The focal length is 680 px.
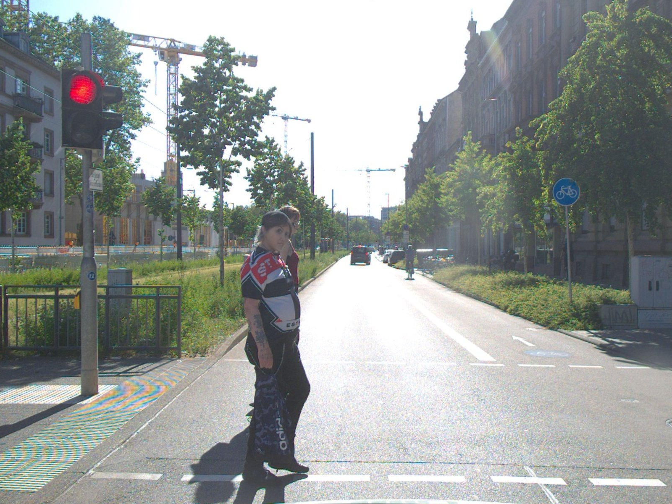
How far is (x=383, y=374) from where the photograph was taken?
28.0 ft

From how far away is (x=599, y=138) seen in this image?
1427 cm

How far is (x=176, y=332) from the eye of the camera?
1007 cm

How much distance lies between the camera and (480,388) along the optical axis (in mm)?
7736

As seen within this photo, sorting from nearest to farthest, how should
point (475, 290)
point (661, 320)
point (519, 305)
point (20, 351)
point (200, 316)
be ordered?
point (20, 351), point (200, 316), point (661, 320), point (519, 305), point (475, 290)

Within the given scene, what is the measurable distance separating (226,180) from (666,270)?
33.9ft

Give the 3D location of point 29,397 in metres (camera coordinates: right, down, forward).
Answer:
(-3.11, 1.41, 7.05)

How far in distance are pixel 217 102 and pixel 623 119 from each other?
9356 mm

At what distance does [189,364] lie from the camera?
29.5 feet

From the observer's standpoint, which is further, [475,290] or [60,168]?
[60,168]

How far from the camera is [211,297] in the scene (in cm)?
1326

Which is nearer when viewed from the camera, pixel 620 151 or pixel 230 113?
pixel 620 151

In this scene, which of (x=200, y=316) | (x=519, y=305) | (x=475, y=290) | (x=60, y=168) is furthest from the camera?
(x=60, y=168)

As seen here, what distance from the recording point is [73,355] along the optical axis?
382 inches

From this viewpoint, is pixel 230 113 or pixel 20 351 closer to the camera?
pixel 20 351

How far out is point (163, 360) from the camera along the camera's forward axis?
922cm

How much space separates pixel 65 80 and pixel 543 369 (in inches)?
262

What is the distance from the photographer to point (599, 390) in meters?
7.65

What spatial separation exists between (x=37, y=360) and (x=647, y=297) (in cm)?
1159

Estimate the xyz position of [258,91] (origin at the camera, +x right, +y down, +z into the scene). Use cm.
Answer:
(-191, -376, 1675)

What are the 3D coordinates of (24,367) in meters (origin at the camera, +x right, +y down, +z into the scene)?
(-3.92, 1.39, 8.77)

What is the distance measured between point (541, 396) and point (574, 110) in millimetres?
10031

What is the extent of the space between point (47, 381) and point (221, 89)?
977cm
